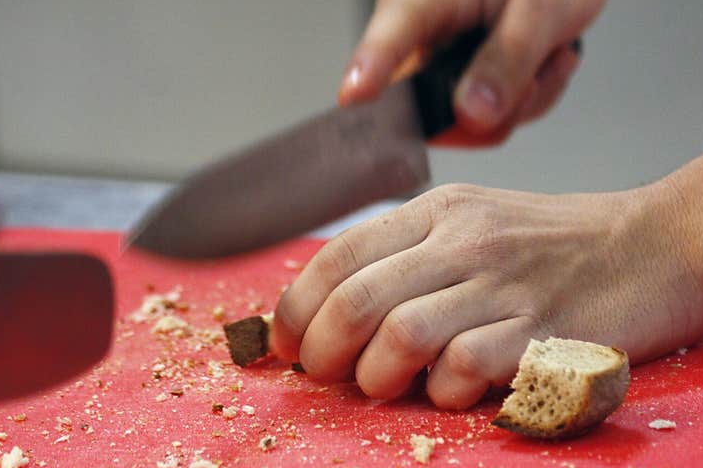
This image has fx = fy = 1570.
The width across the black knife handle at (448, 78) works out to 0.030 m.
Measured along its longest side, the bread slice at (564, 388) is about 0.050 m.
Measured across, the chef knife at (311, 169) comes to 0.040 m.
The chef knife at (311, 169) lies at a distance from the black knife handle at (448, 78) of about 0.115 m.
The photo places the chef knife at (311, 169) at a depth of 0.634 m.
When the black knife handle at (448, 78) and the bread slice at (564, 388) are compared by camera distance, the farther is the black knife handle.
